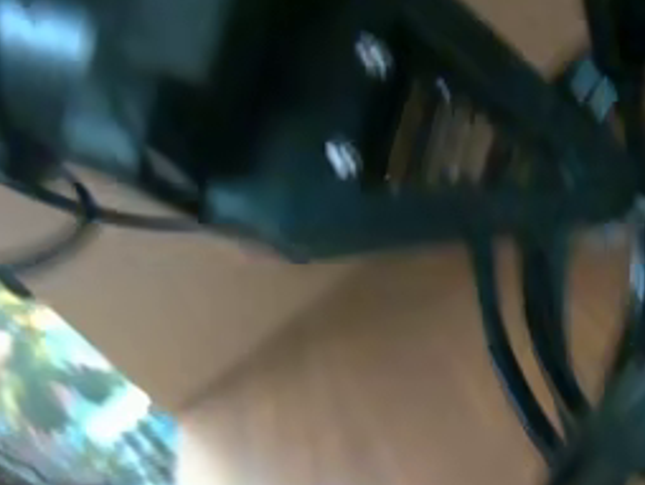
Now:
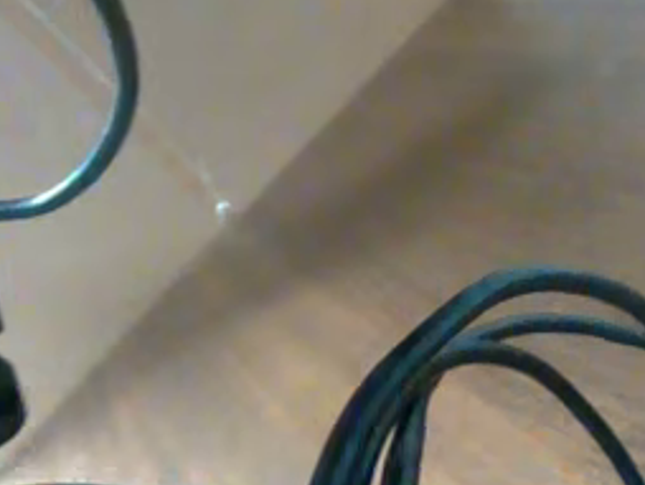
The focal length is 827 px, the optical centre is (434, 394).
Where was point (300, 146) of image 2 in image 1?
hidden
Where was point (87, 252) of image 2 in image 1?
hidden
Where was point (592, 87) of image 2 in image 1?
out of view
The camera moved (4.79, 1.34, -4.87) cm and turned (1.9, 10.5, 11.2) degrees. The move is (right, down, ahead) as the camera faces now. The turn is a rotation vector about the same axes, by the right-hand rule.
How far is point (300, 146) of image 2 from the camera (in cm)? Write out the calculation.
Same point in image 1: hidden, so can't triangulate
Estimated depth: about 91.8 cm
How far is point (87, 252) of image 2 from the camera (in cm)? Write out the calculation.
Same point in image 1: hidden, so can't triangulate
Estimated depth: about 84.8 cm
